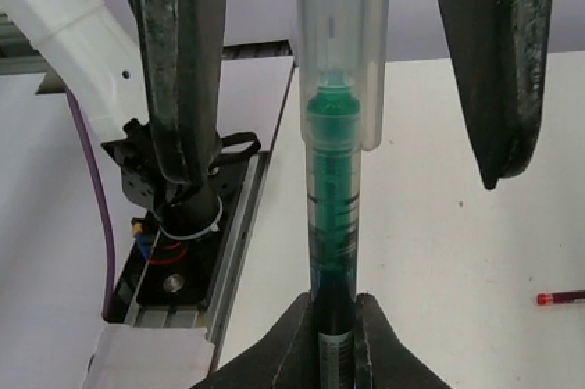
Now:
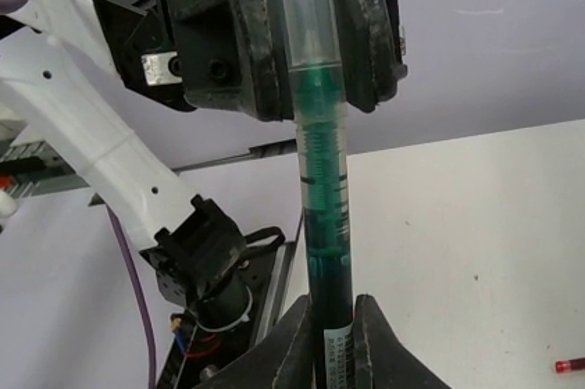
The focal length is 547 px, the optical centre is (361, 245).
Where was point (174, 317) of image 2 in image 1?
[135, 221]
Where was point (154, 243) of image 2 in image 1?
[122, 135]
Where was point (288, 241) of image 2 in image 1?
[263, 150]
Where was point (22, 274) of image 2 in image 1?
out of view
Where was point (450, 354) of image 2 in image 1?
[431, 280]
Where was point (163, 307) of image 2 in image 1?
[125, 208]
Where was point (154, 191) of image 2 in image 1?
[125, 75]
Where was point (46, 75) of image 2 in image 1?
out of view
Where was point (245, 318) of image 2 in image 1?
[214, 228]
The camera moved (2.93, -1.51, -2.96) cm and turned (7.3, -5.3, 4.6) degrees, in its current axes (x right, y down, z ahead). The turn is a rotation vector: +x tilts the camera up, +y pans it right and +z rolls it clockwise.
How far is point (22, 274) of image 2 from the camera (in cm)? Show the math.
In image 1: out of view, so can't triangulate
Depth ≈ 76.3 cm
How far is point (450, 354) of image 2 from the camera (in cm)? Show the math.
In image 1: (431, 280)
Lens distortion: small
Corrected for the turn = (431, 280) rotated by (-7.3, 5.3, -4.6) degrees = (490, 344)
Parallax in x = 490 − 450 = 40 px
Pixels from centre = 490 − 361 = 129 px
Depth = (focal length × move right − pixels from centre × move ahead) ÷ parallax = (547 × 2.93 − 129 × (-2.96)) ÷ 40 = (1602.71 − (-381.84)) ÷ 40 = 1984.55 ÷ 40 = 49.6 cm
